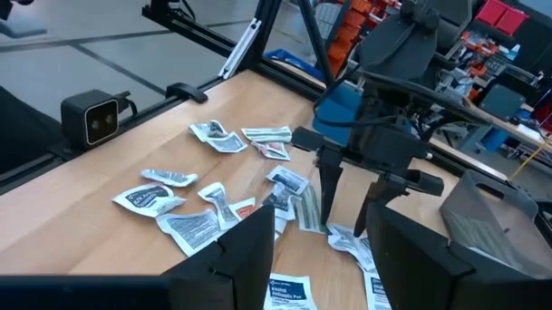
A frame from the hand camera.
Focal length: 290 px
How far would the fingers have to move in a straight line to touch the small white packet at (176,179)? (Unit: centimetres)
24.9
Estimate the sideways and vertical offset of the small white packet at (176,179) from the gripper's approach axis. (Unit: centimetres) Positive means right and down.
(-13.6, 7.2)
